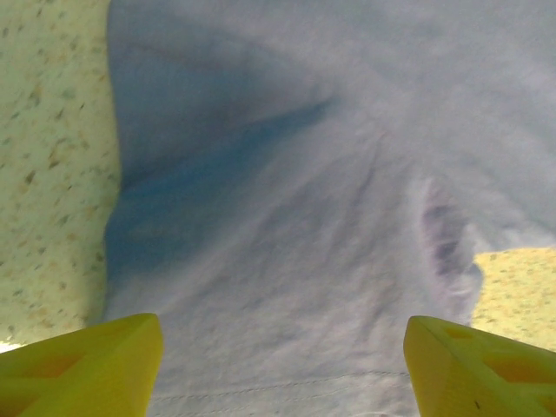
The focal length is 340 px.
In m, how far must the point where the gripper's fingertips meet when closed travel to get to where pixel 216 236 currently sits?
0.054

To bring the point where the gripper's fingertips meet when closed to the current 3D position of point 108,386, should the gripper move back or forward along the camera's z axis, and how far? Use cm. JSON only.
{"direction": "back", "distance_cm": 2.5}

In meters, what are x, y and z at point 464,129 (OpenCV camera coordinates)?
(0.097, -0.041, 0.174)

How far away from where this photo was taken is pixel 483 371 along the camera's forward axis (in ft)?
0.205

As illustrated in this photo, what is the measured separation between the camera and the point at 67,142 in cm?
11.7

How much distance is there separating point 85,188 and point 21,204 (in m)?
0.020

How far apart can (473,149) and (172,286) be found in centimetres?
16.3

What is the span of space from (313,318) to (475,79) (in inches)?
5.85

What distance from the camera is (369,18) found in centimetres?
15.7

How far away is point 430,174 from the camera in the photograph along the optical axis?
0.550ft

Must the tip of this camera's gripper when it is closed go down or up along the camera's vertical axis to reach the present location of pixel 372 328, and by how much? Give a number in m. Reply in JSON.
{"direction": "down", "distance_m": 0.024}

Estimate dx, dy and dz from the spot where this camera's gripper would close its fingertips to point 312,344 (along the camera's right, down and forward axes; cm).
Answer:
(1.4, 2.8, 6.0)

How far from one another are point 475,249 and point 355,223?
0.249 ft

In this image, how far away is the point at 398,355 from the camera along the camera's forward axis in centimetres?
17.1

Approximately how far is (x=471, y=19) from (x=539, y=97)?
6.4cm

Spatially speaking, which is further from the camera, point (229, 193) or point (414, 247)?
point (414, 247)

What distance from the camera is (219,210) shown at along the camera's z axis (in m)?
0.134

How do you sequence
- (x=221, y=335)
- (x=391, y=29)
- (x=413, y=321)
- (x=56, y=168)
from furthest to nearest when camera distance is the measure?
(x=391, y=29)
(x=221, y=335)
(x=56, y=168)
(x=413, y=321)

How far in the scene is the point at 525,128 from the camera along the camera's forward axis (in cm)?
19.1

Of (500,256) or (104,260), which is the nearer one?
(104,260)

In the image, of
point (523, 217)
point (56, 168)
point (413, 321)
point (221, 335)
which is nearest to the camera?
point (413, 321)

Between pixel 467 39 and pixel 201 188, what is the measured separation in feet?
0.519

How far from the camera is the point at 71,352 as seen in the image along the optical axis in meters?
0.071

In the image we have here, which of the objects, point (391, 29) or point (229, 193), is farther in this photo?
point (391, 29)

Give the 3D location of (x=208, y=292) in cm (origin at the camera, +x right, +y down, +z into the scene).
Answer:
(-2.8, 3.4, 13.5)

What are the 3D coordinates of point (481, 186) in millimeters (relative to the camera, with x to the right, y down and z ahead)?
(109, -12, 179)

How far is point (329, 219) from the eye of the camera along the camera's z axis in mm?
151
